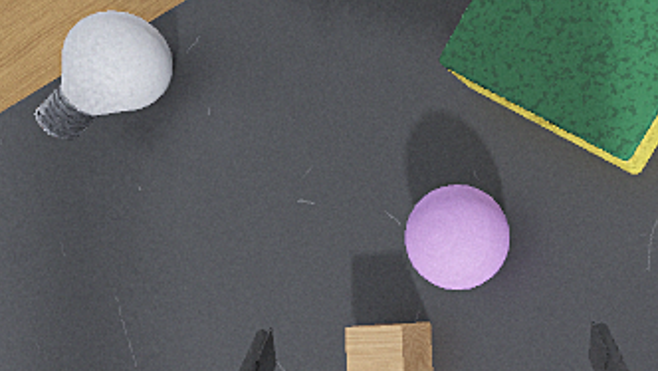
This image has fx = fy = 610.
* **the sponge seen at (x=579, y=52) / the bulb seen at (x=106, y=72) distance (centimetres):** 24.7
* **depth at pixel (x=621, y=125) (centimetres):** 20.3
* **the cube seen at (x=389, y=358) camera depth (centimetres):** 24.9
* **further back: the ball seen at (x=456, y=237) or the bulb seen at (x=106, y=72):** bulb
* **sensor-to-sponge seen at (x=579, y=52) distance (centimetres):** 21.6
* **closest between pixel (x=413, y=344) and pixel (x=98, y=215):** pixel (x=413, y=344)
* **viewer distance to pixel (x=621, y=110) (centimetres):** 20.3
